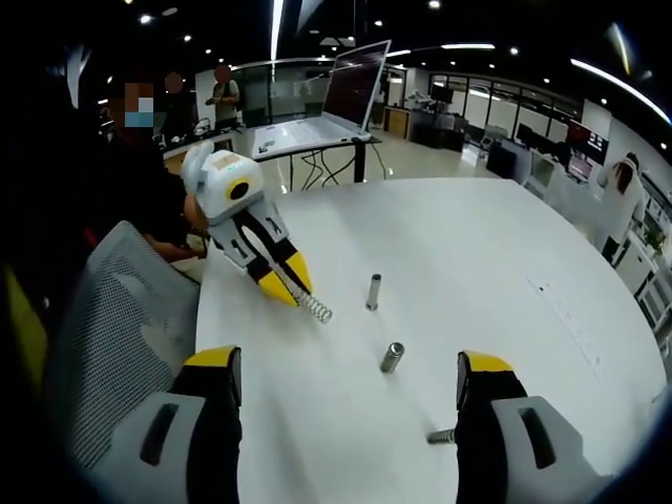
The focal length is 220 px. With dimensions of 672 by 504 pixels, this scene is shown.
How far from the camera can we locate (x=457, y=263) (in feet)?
1.185

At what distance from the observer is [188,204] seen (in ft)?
0.733

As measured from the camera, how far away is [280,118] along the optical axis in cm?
456.3

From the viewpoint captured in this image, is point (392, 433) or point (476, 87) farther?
point (476, 87)

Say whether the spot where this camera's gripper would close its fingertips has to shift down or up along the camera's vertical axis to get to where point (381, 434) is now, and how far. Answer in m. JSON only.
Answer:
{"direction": "down", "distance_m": 0.117}

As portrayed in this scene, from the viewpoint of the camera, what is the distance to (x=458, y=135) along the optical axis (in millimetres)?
4076

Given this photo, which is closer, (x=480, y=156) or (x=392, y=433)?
(x=392, y=433)

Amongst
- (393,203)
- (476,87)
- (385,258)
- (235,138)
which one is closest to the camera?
(385,258)

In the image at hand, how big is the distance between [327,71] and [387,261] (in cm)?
595.3

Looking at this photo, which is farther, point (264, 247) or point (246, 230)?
point (246, 230)

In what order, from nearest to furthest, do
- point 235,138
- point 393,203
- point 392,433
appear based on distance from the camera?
1. point 392,433
2. point 393,203
3. point 235,138

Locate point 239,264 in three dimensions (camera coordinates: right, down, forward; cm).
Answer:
(-11.0, 0.8, 21.6)

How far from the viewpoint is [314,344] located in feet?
0.817

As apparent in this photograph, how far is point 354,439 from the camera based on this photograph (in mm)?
166

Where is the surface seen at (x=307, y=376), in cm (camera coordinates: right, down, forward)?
(-4.1, 13.2, 21.9)

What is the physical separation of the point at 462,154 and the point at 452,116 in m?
1.049

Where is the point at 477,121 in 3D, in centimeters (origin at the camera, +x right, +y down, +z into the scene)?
(354.5, -362.4, 435.7)

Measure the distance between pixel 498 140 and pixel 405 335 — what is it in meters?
5.038

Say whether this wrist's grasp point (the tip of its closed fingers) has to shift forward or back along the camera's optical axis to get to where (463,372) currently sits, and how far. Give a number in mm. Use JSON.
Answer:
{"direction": "back", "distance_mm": 34}

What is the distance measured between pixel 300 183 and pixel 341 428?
8.452 feet

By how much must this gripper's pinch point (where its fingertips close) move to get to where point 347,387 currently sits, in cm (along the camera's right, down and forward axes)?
(-0.1, 8.0, 8.5)

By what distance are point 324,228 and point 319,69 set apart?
584.0 cm

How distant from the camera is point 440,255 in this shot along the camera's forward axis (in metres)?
0.376

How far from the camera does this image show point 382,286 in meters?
0.322

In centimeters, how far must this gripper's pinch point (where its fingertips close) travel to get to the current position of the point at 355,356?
12.6

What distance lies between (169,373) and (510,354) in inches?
17.70

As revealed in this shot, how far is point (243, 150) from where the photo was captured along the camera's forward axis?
6.031 feet
